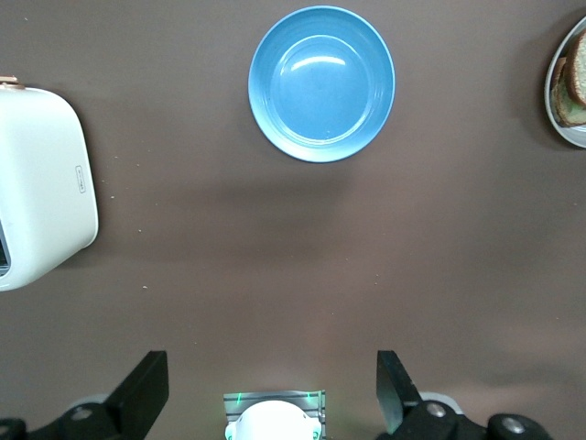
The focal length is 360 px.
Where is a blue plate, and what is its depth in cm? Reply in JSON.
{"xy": [321, 82], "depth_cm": 49.1}
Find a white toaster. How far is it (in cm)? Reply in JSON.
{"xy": [40, 188], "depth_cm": 40.7}
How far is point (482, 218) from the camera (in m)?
0.574
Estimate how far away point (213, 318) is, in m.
0.617
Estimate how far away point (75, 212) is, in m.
0.474
